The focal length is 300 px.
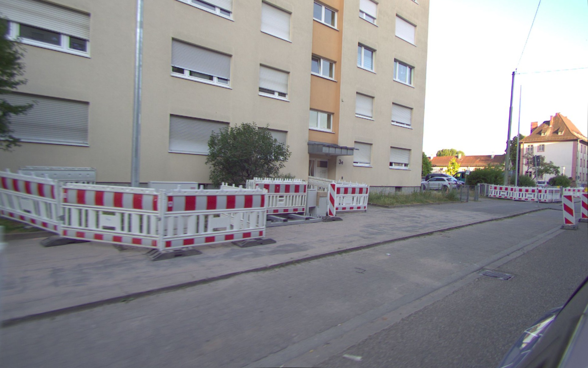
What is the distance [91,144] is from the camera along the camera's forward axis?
9.98 m

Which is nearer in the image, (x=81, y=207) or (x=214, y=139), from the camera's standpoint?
(x=81, y=207)

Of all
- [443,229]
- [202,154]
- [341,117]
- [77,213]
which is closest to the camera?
[77,213]

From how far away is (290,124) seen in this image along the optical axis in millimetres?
14744

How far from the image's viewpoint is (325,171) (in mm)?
17117

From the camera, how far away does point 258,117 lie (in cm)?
1365

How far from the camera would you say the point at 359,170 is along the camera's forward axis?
17897mm

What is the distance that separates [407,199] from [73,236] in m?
14.8

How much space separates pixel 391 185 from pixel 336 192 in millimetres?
11313

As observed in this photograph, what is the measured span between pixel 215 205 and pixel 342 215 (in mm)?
6354

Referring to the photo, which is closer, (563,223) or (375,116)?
(563,223)

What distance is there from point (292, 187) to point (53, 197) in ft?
19.6

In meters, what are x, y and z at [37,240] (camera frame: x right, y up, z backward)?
(-4.73, -1.08, -5.69)

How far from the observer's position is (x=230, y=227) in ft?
25.6

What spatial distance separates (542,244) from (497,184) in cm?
2122

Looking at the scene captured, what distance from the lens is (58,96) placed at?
371 inches

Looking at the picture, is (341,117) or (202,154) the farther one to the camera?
(341,117)

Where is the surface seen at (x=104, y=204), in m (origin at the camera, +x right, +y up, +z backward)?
(-3.28, -0.40, -5.37)

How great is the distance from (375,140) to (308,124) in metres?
4.18

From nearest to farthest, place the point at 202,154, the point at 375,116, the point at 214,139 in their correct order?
the point at 214,139 < the point at 202,154 < the point at 375,116

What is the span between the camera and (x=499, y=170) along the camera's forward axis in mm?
28697

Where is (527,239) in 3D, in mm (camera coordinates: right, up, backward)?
(6385, -1528, -8164)

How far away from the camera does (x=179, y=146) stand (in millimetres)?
11748
